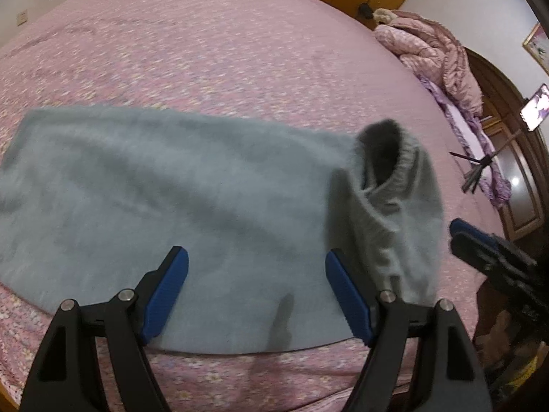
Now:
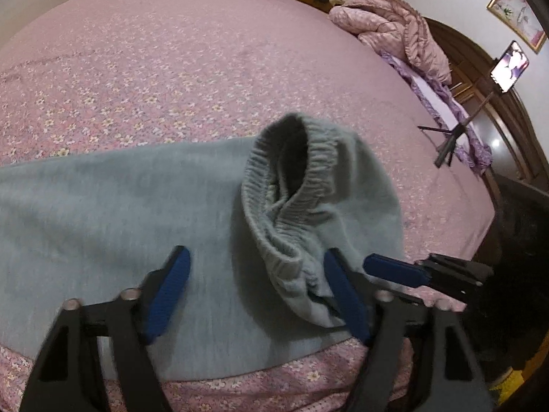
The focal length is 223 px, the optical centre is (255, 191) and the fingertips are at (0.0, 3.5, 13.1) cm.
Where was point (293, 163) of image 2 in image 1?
[376, 160]
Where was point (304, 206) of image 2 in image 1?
[386, 195]
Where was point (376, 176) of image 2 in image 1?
[432, 183]
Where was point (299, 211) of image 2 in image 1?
[381, 199]
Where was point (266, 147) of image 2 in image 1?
[364, 142]
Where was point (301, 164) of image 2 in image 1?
[384, 161]
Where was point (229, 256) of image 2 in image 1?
[322, 230]
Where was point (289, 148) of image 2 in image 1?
[376, 147]
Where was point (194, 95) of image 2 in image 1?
[284, 86]
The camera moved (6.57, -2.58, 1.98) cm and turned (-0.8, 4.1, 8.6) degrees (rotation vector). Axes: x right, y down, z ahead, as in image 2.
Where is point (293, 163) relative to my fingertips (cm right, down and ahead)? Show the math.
Match in image 1: (376, 160)
Lens distortion: too large to triangulate
Depth by eye: about 16.1 cm
Right of the camera = (x - centre x) * depth / focal length = (293 - 255) * 16.1 / 223 = 2.7 cm
Down from the camera = (y - centre y) * depth / focal length = (163 - 191) * 16.1 / 223 = -2.0 cm
From the fingertips = (right, down, depth) - fingertips = (2.7, -2.0, 16.1) - (0.0, 3.5, 13.1) = (2.7, -5.5, 3.0) cm
Is that point where the fingertips would close? no
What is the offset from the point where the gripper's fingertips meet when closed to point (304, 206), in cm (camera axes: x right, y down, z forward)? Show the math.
Match in image 1: (386, 195)
Lens distortion: too large to triangulate
Depth by eye: about 14.9 cm
Right of the camera = (x - centre x) * depth / focal length = (304 - 255) * 14.9 / 223 = 3.3 cm
Down from the camera = (y - centre y) * depth / focal length = (206 - 191) * 14.9 / 223 = 1.0 cm
From the fingertips = (right, down, depth) - fingertips = (3.3, 1.0, 14.9) - (0.0, 3.5, 13.1) = (3.3, -2.5, 1.8) cm
Is that point where the fingertips would close? no
